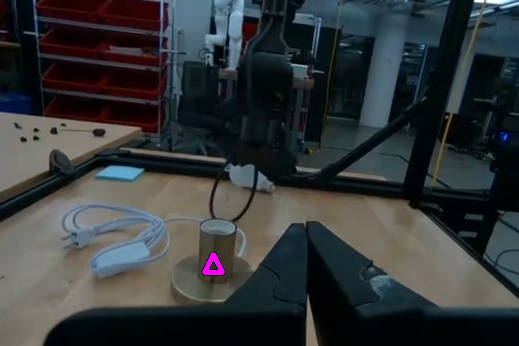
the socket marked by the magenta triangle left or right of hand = left
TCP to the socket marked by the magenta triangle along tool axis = 9.0 inches
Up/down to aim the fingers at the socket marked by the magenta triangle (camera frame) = down
